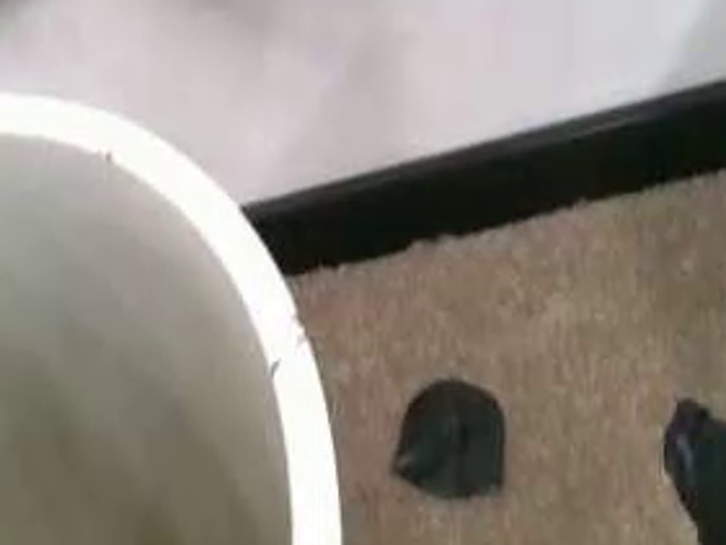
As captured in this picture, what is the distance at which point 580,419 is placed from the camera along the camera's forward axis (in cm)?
50.8

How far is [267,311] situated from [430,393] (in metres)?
0.326

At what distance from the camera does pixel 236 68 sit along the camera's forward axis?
0.488 metres

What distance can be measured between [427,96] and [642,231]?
6.21 inches

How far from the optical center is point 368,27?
0.492 m

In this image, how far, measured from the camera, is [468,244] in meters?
0.581

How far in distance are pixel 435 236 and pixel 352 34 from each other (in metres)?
0.132

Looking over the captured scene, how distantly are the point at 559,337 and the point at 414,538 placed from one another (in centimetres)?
13.6

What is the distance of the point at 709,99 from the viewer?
1.860ft

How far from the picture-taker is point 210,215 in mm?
225

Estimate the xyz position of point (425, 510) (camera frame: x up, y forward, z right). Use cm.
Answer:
(-10.2, 48.4, 3.4)

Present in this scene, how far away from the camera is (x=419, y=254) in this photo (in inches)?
22.87

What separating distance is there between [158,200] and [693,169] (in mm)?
447

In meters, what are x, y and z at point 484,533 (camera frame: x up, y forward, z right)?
(-0.109, 0.475, 0.066)

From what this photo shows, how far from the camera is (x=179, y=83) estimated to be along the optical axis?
0.486 metres

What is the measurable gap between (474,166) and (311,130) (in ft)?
0.353

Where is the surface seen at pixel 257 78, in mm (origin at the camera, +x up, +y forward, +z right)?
(83, 494, -63)

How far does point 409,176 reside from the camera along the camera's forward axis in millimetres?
554
